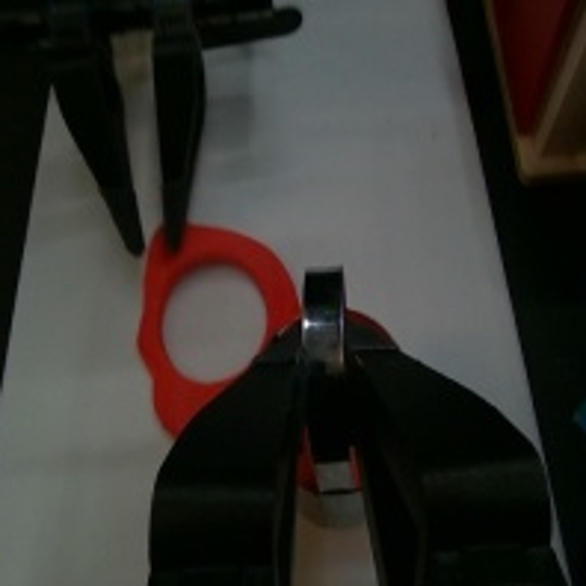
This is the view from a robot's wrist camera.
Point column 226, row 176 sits 282 mm from the camera.
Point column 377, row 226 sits 259 mm from the camera.
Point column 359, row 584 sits 203 mm from the camera.
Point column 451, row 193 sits 261 mm from the camera.
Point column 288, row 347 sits 119 mm from the camera.
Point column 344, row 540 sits 210 mm from the camera.
